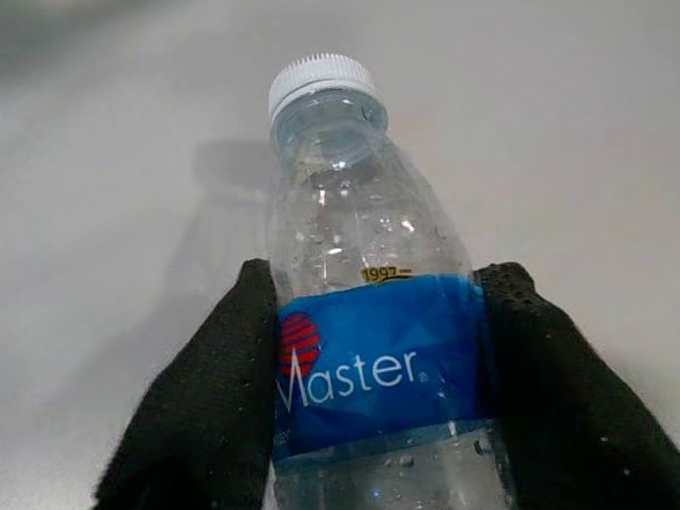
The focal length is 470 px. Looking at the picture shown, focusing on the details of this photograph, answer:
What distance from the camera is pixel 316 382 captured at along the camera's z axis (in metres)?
0.08

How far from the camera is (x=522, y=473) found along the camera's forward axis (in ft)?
0.25

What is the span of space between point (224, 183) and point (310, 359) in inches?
3.75

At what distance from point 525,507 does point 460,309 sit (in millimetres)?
33

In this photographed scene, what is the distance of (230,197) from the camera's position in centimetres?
15.5

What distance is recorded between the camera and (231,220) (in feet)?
0.49

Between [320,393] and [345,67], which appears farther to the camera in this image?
[345,67]

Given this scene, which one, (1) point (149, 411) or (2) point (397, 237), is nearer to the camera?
(1) point (149, 411)

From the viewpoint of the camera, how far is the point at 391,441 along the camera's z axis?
0.07 m

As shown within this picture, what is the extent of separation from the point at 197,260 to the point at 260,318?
0.238 feet

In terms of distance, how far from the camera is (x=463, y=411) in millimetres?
77

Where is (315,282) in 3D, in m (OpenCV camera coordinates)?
(-0.005, 0.005, 0.086)

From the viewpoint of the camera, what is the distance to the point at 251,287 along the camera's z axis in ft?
0.29

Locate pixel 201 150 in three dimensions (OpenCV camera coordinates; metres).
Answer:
(-0.049, -0.037, 0.162)

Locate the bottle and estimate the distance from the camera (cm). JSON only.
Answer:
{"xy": [363, 354], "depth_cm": 7.6}

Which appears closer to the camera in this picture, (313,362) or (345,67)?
(313,362)

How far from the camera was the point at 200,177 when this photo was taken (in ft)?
0.52
